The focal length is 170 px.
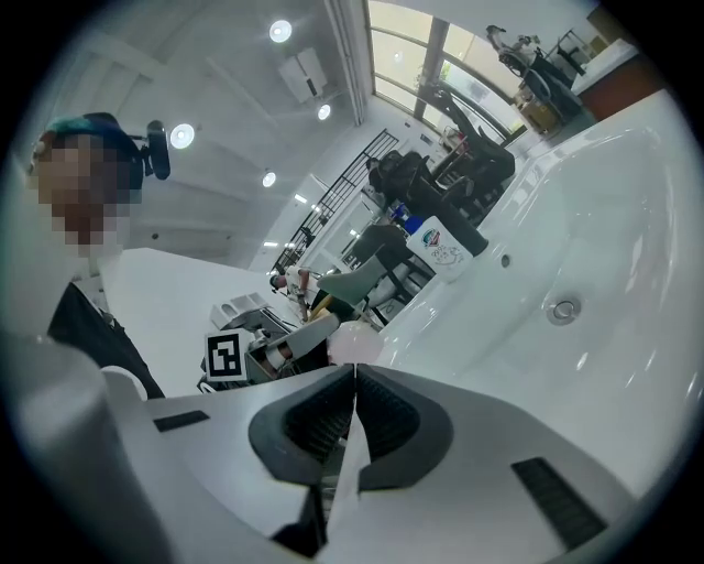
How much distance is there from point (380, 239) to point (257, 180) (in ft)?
19.29

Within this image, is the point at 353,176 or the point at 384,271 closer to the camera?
the point at 384,271

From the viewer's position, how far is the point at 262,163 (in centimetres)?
442.2

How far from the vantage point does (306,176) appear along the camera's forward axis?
5633 mm

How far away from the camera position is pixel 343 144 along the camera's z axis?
207.97 inches

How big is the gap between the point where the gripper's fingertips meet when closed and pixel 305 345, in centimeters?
11.9

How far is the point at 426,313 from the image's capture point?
0.29 m

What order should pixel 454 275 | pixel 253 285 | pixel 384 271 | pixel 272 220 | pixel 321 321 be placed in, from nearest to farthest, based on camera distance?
pixel 321 321, pixel 454 275, pixel 384 271, pixel 253 285, pixel 272 220

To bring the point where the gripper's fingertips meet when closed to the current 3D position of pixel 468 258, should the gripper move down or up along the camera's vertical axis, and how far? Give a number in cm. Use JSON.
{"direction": "up", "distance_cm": 9.4}

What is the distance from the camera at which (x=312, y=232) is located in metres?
6.17

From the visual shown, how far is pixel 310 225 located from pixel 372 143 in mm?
3939

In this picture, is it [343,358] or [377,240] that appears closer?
[343,358]

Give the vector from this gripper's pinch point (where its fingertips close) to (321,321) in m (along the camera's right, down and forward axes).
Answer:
(-0.039, 0.002, 0.113)

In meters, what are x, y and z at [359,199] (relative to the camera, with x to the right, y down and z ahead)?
(0.130, -2.833, 5.479)

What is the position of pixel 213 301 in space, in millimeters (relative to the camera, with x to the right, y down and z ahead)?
(-2248, 328, 2157)

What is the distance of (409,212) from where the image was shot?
28.3 centimetres

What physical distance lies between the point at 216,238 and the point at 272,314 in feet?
19.69

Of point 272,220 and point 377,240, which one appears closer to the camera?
point 377,240

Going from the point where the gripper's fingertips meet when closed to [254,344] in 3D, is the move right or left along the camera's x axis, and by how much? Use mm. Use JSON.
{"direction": "left", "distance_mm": 131}

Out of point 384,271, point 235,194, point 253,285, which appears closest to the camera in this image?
point 384,271

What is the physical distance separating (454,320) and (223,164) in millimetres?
6309

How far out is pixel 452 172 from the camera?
0.88 meters

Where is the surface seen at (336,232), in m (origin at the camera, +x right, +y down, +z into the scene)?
(-0.705, -1.734, 5.871)

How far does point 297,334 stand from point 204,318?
2604 millimetres

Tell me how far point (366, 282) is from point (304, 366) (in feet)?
2.34

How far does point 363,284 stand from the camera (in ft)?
3.01

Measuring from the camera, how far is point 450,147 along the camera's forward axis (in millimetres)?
3472
